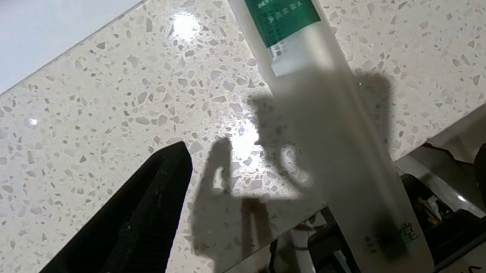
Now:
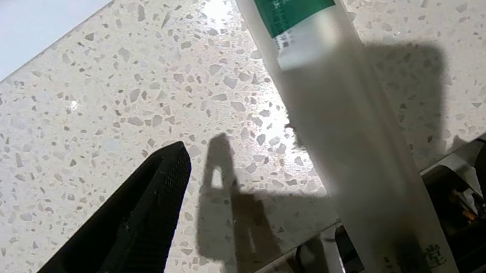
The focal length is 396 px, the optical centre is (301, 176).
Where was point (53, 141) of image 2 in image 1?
[64, 140]
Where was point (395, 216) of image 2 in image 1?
[374, 199]
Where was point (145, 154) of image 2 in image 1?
[151, 150]
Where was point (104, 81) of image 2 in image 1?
[114, 85]
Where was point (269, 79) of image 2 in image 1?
[263, 84]
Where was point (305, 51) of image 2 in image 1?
[296, 59]
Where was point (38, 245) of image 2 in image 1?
[46, 237]
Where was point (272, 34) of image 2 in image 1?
[267, 45]
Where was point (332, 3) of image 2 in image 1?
[318, 19]
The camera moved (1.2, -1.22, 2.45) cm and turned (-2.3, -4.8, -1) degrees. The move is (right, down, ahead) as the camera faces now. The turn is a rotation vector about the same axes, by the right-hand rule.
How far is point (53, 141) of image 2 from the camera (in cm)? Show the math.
Match in image 1: (64, 140)
Lens distortion: small
Without the rotation = (64, 140) rotated by (2.3, 4.8, 1) degrees = (107, 122)
Disparity in x = 107 − 53 = 54 px
Pixels from centre = 107 − 301 = -194 px
Depth = (focal length × move right − pixels from centre × move ahead) ÷ disparity = (396 × 1.2 − (-194) × 2.45) ÷ 54 = (475.2 − (-475.3)) ÷ 54 = 950.5 ÷ 54 = 17.6 cm
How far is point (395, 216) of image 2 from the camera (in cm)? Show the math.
Match in image 1: (374, 199)
Lens distortion: small
Without the rotation = (374, 199) rotated by (2.3, 4.8, 1) degrees = (408, 185)
Disparity in y = 185 − 216 = -31 px
Pixels from centre = 185 − 176 = 9 px
Depth = (focal length × move down − pixels from centre × move ahead) ÷ disparity = (396 × (-1.22) − 9 × 2.45) ÷ (-31) = (-483.12 − 22.05) ÷ (-31) = -505.17 ÷ (-31) = 16.3 cm
